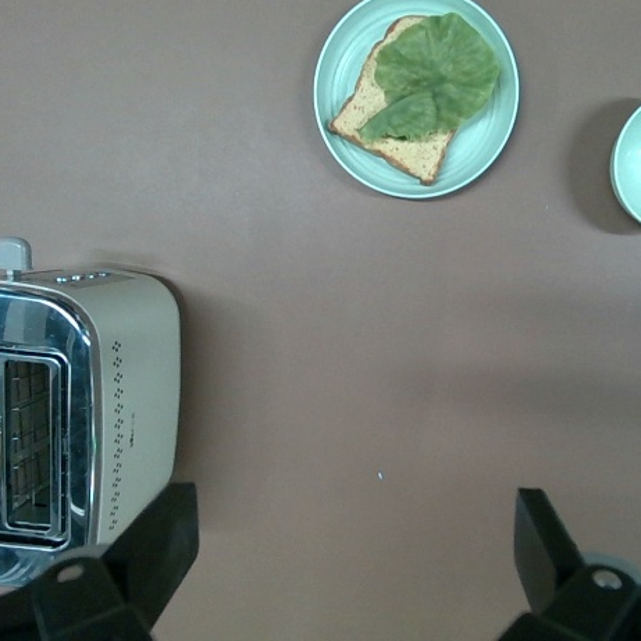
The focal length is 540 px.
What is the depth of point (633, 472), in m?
0.592
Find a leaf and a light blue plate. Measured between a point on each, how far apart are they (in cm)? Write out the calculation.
Leaf: pixel (437, 71), depth ≈ 51.1 cm
Light blue plate: pixel (480, 139), depth ≈ 53.7 cm
Difference across the image ≈ 7.3 cm
Depth difference = 53.7 - 51.1 = 2.6 cm
Total distance = √(difference across the image² + depth difference²) = √(7.3² + 2.6²) = 7.7 cm
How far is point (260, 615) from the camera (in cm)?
62.9
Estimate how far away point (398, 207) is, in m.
0.556
